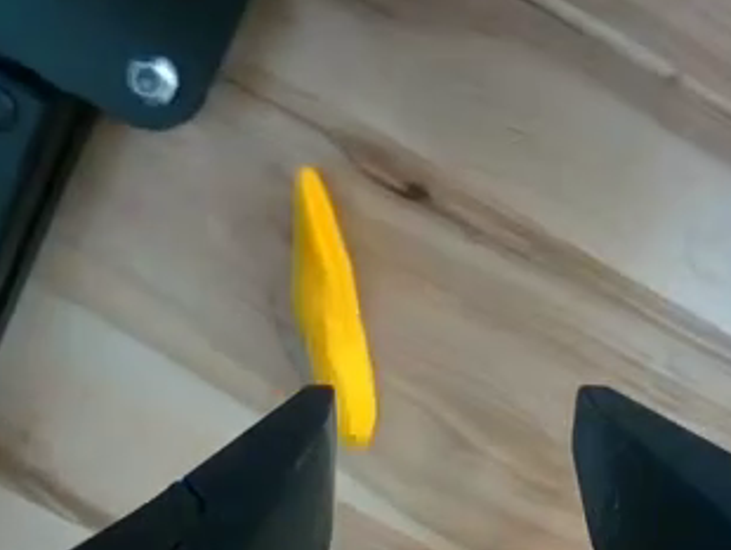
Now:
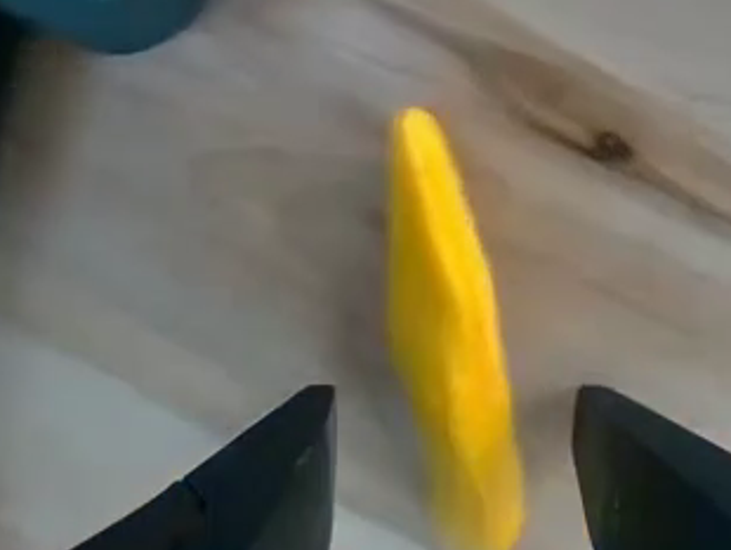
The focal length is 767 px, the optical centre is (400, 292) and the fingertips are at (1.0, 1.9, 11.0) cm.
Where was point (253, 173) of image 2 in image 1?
[217, 203]
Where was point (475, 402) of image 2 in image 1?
[343, 339]
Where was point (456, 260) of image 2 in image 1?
[331, 256]
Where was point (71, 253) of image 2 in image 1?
[104, 247]
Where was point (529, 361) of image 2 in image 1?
[371, 313]
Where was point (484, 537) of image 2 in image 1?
[348, 435]
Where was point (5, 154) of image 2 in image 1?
[73, 188]
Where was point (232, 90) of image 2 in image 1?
[207, 155]
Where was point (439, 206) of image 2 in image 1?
[321, 223]
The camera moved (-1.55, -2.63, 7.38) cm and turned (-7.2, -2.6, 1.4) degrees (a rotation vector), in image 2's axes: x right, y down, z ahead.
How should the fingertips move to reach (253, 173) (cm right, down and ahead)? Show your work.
Match in image 1: (217, 203)
Lens distortion: small
Corrected for the turn = (217, 203) rotated by (7.2, 2.6, -1.4) degrees = (246, 109)
Shift in y = 109 - 173 = -64 px
Pixels from centre = 109 - 292 = -183 px
Depth = (focal length × move down - pixels from centre × move ahead) / shift = (767 × (-2.63) - (-183) × 7.38) / (-64) = (-2017.21 - (-1350.54)) / (-64) = -666.67 / (-64) = 10.4 cm
Right of the camera = (x - centre x) × depth / focal length = (253 - 400) × 10.4 / 767 = -2.0 cm
Down from the camera = (y - centre y) × depth / focal length = (173 - 292) × 10.4 / 767 = -1.6 cm
Offset = (right, down, depth) - fingertips = (-2.0, -1.6, 10.4) - (1.0, 1.9, 11.0) = (-3.0, -3.5, -0.6) cm
If I closed now, would that point be between the fingertips? no
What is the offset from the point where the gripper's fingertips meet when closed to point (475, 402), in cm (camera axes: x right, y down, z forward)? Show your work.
Match in image 1: (343, 339)
Lens distortion: small
Corrected for the turn = (343, 339) rotated by (7.2, 2.6, -1.4) degrees = (378, 243)
Shift in y = 243 - 402 = -159 px
Pixels from centre = 243 - 292 = -49 px
Depth = (focal length × move down - pixels from centre × move ahead) / shift = (767 × (-2.63) - (-49) × 7.38) / (-159) = (-2017.21 - (-361.62)) / (-159) = -1655.59 / (-159) = 10.4 cm
Right of the camera = (x - centre x) × depth / focal length = (475 - 400) × 10.4 / 767 = 1.0 cm
Down from the camera = (y - centre y) × depth / focal length = (402 - 292) × 10.4 / 767 = 1.5 cm
Offset = (right, down, depth) - fingertips = (1.0, 1.5, 10.4) - (1.0, 1.9, 11.0) = (0.0, -0.4, -0.6) cm
If I closed now, would that point be between the fingertips? yes
